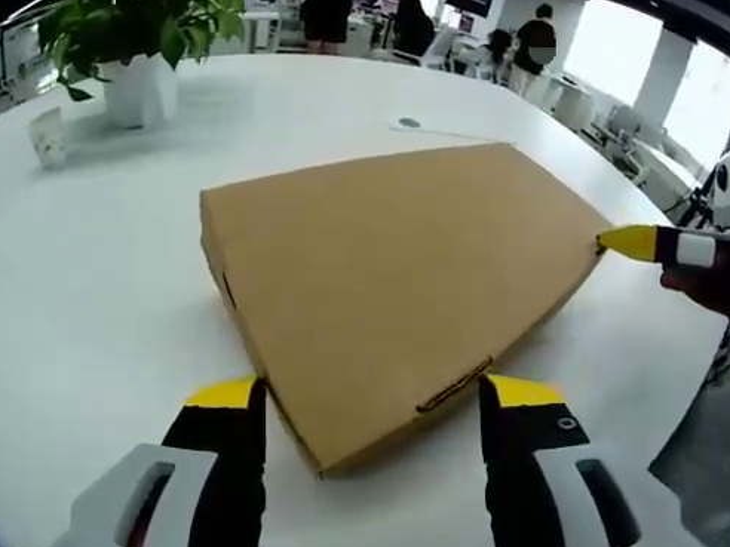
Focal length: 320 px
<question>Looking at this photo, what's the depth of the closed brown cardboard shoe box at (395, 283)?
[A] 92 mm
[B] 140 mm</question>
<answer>B</answer>
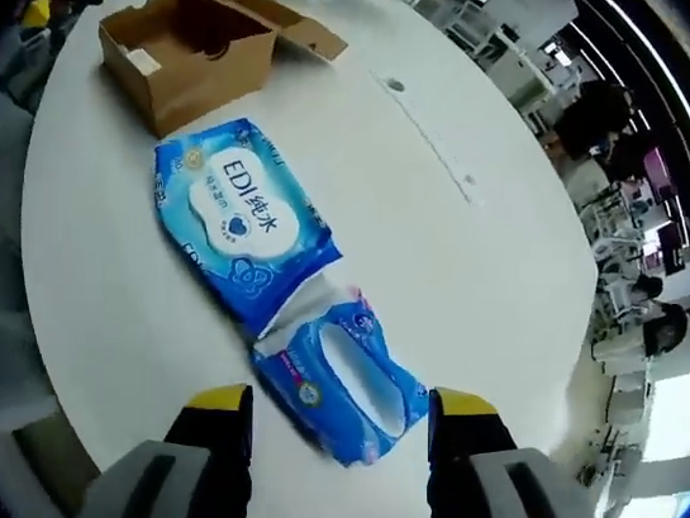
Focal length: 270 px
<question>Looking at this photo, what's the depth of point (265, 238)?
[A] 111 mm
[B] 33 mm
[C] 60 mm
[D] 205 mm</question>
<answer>D</answer>
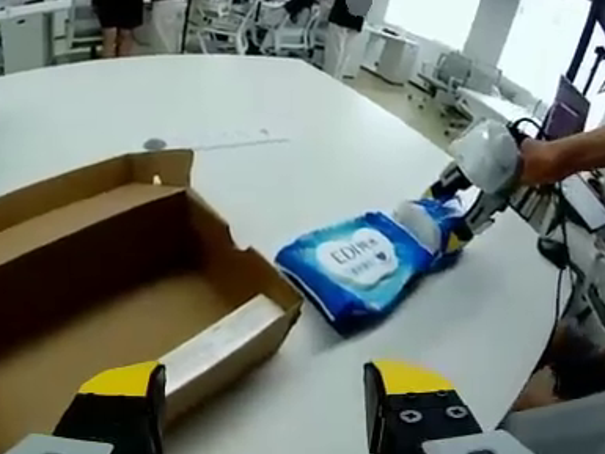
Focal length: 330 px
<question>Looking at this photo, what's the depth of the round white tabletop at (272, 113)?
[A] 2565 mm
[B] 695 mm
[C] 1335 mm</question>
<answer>B</answer>
